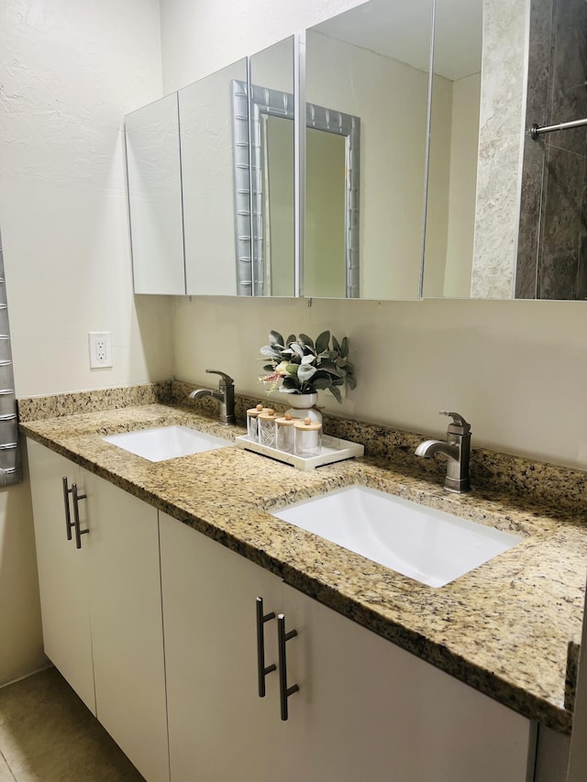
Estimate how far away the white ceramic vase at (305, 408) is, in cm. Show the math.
Endpoints: (285, 414), (321, 414)
Physical size ≈ 9.6 cm
Size in the image = 321 - 285 = 36 px
Focal length ≈ 610 px
Depth = focal length * physical size / size in the image = 610 * 9.6 / 36 = 162.7 cm
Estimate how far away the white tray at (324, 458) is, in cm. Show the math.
Endpoints: (237, 446), (364, 447)
Physical size ≈ 32.7 cm
Size in the image = sqrt((364 - 237)^2 + (447 - 446)^2) = 127 px
Depth = focal length * physical size / size in the image = 610 * 32.7 / 127 = 157.1 cm
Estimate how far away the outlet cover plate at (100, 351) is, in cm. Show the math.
Endpoints: (99, 332), (102, 369)
Physical size ≈ 13.3 cm
Size in the image = sqrt((102 - 99)^2 + (369 - 332)^2) = 37 px
Depth = focal length * physical size / size in the image = 610 * 13.3 / 37 = 219.3 cm
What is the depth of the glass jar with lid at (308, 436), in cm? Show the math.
Endpoints: (308, 418), (308, 458)
Physical size ≈ 9.9 cm
Size in the image = 458 - 418 = 40 px
Depth = focal length * physical size / size in the image = 610 * 9.9 / 40 = 151.0 cm
